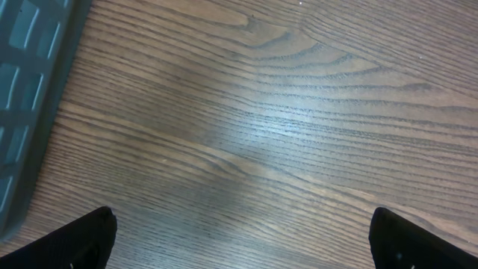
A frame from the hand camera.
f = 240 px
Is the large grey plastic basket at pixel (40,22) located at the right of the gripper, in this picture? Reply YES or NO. NO
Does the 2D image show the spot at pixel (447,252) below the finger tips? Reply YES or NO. YES
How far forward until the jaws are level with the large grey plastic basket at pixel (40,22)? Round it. 4 in
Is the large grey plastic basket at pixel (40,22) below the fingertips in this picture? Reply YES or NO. NO
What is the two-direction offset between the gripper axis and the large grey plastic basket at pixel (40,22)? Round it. left: 5 in, up: 3 in
